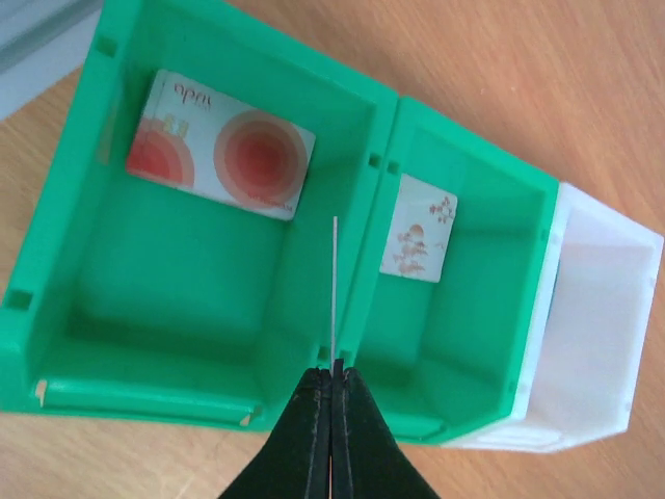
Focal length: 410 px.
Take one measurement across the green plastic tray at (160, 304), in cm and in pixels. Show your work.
Actual size ≈ 17.9 cm
Edge pixels: (241, 428), (320, 54)
Size in pixels = sqrt((320 - 241)^2 + (428 - 54)^2) = 382 px
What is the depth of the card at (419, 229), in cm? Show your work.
Actual size ≈ 6.6 cm
Edge pixels: (409, 278), (430, 185)
Size in pixels = sqrt((430 - 409)^2 + (278 - 185)^2) = 95 px
Distance = focal length * actual size / size in pixels = 410 * 6.6 / 95 = 28.5 cm
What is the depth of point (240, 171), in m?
0.222
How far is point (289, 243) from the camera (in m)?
0.236
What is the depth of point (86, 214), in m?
0.168
